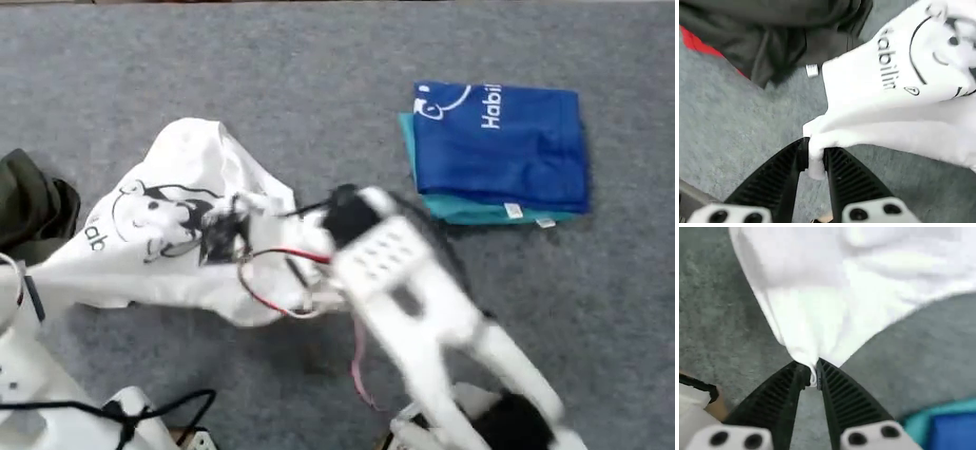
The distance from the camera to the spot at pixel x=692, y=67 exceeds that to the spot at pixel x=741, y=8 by 87mm.
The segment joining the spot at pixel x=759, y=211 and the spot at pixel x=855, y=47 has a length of 228mm.
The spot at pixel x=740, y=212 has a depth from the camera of 72mm.
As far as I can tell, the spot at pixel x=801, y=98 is 281mm from the camera.
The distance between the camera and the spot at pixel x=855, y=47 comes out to 261mm.
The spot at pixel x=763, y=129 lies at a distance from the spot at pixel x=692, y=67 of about 143mm.
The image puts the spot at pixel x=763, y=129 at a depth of 293mm.
